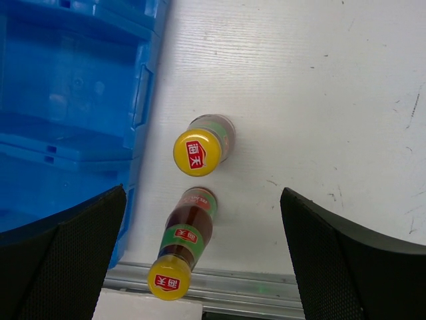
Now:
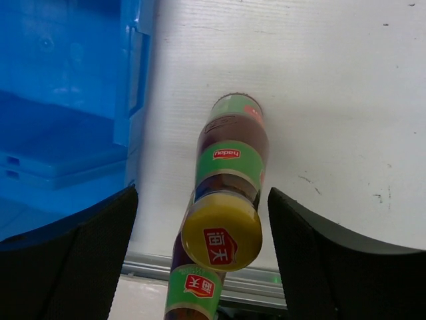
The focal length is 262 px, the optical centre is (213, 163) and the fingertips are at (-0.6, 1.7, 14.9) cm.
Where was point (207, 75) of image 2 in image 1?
[193, 103]
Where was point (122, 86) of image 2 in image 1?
[132, 104]
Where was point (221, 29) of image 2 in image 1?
[203, 72]
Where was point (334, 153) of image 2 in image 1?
[292, 160]
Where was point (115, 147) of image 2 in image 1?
[124, 148]
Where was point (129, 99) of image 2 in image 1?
[137, 114]
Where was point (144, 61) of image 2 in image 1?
[149, 90]
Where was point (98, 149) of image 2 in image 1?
[112, 148]
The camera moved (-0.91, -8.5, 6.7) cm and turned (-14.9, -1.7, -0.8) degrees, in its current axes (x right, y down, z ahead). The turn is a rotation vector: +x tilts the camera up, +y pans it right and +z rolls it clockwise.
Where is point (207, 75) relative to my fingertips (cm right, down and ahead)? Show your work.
Same point in image 1: (193, 103)
Lens distortion: small
With the camera's turn undone = (193, 103) rotated by (14.9, 1.7, 0.8) degrees = (201, 25)
Disparity in y = 25 - 75 = -50 px
Pixels from centre = 25 - 163 = -138 px
Depth = (focal length * move down - pixels from centre * move ahead) / disparity = (262 * (-8.5) - (-138) * 6.7) / (-50) = (-2227 - (-924.6)) / (-50) = -1302.4 / (-50) = 26.0 cm
Right of the camera ~ -0.6 cm
Down from the camera ~ -8.9 cm
From the fingertips = (right, down, depth) - fingertips = (-0.6, -8.9, 26.0) - (-0.6, 1.7, 14.9) = (0.0, -10.6, 11.1) cm
Is that point where the fingertips would close? no
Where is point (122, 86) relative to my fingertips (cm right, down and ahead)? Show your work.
Same point in image 1: (132, 104)
Lens distortion: small
With the camera's turn undone = (132, 104) rotated by (14.9, 1.7, 0.8) degrees = (134, 26)
Disparity in y = 26 - 86 = -60 px
Pixels from centre = 26 - 163 = -137 px
Depth = (focal length * move down - pixels from centre * move ahead) / disparity = (262 * (-8.5) - (-137) * 6.7) / (-60) = (-2227 - (-917.9)) / (-60) = -1309.1 / (-60) = 21.8 cm
Right of the camera = (x - centre x) * depth / focal length = (122 - 213) * 21.8 / 262 = -7.6 cm
Down from the camera = (y - centre y) * depth / focal length = (86 - 163) * 21.8 / 262 = -6.4 cm
From the fingertips = (right, down, depth) - fingertips = (-7.6, -6.4, 21.8) - (-0.6, 1.7, 14.9) = (-7.0, -8.1, 6.9) cm
Is that point where the fingertips would close? no
